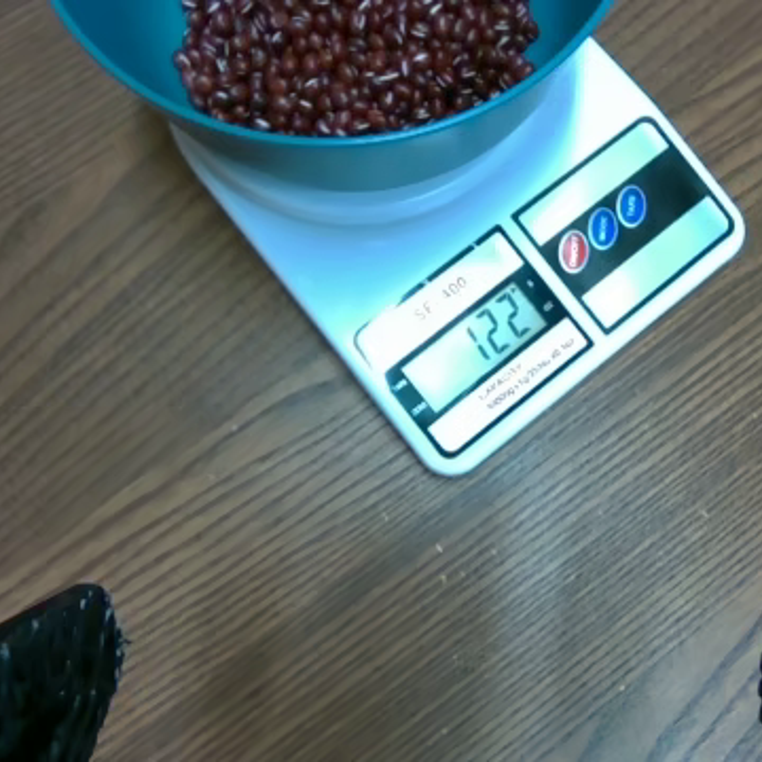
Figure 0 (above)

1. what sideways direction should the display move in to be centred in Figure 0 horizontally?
Left
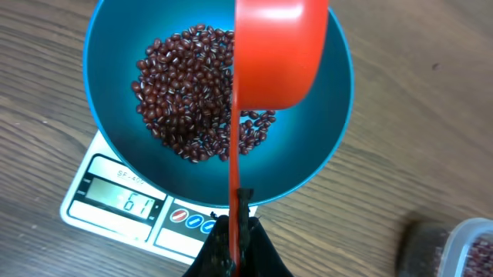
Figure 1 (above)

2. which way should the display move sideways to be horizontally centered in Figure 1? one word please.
Right
